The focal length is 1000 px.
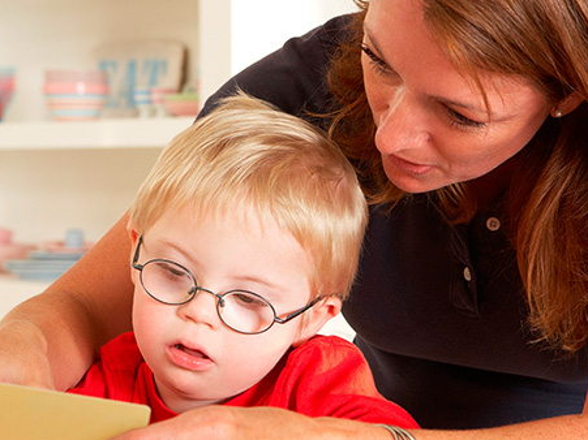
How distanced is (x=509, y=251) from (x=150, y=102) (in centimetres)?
184

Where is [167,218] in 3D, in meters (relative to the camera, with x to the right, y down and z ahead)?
(-0.14, 0.00, 1.09)

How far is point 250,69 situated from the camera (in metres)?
1.42

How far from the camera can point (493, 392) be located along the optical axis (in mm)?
1341

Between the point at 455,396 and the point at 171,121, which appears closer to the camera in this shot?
the point at 455,396

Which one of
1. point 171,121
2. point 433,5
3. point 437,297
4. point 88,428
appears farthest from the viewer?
point 171,121

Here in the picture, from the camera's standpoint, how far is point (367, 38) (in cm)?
108

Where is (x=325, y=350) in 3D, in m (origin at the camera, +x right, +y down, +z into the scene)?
(0.04, 0.15, 1.13)

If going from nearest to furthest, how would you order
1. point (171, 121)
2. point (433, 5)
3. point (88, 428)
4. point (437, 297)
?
point (88, 428)
point (433, 5)
point (437, 297)
point (171, 121)

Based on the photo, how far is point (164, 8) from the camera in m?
3.18

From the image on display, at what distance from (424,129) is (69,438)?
504 mm

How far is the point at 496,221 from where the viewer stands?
126 cm

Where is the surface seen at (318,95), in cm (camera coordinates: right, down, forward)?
(3, -17, 136)

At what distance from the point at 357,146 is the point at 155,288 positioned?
1.13 ft

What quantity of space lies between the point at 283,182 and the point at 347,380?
226 mm

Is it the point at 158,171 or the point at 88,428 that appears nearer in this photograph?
the point at 88,428

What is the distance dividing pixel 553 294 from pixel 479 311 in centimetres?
15

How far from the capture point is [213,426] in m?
0.74

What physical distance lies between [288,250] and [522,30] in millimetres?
333

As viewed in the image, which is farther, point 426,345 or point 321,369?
point 426,345

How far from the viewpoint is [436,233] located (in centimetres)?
132

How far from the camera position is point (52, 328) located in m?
1.17

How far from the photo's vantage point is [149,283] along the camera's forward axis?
1.07 meters
